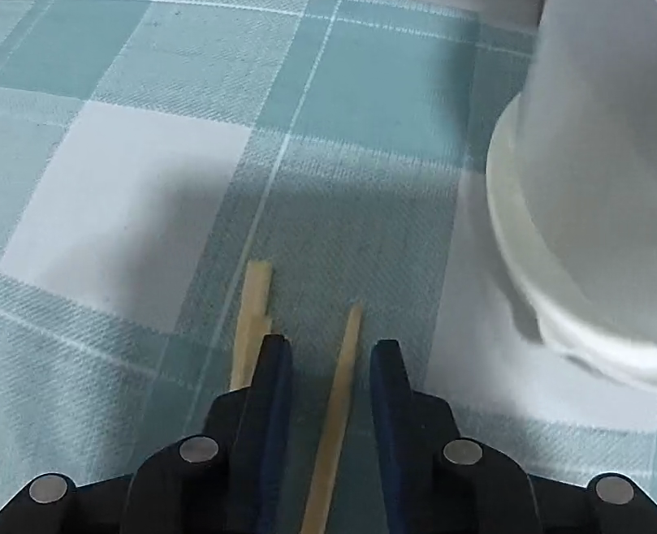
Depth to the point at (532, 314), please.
131 millimeters
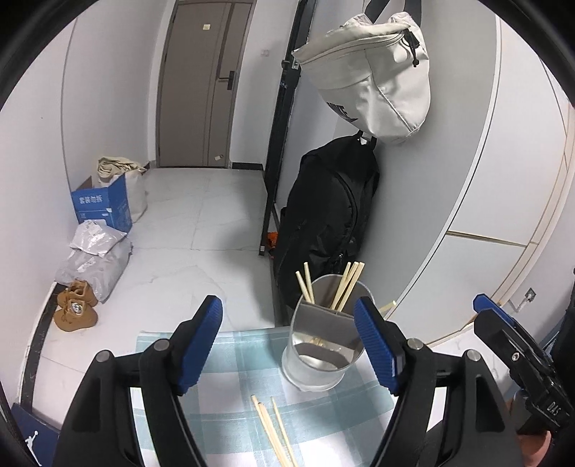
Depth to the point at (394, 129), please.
290 millimeters
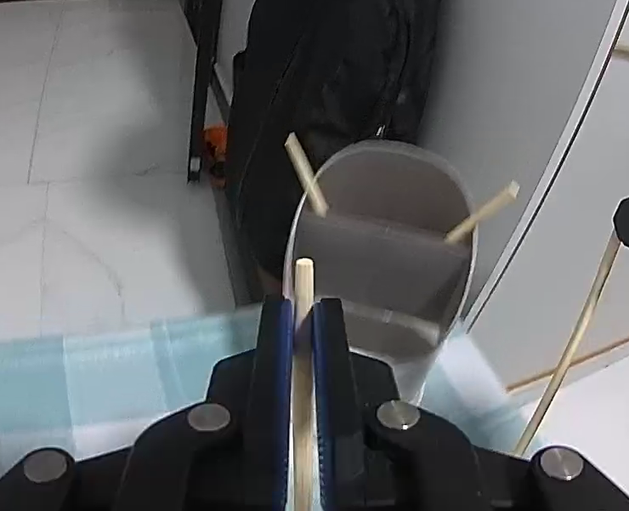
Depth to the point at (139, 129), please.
1295 millimeters
